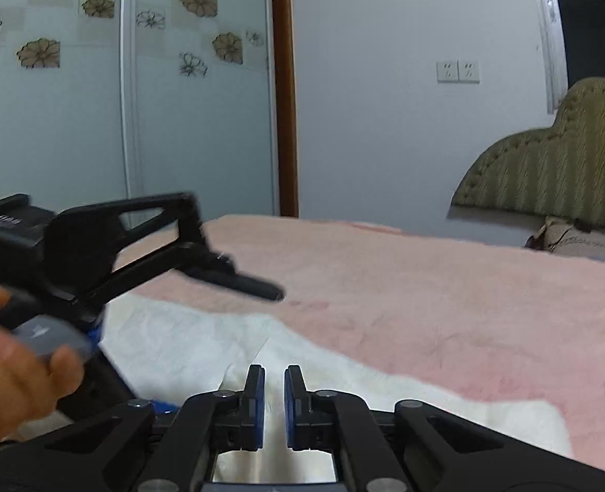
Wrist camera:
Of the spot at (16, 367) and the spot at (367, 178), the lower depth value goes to the spot at (16, 367).
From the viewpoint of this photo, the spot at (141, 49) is one hundred eight centimetres away.
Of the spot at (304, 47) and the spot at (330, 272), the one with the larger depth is the spot at (304, 47).
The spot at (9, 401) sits twelve centimetres from the camera.
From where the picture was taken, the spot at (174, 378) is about twenty-eight centimetres away.
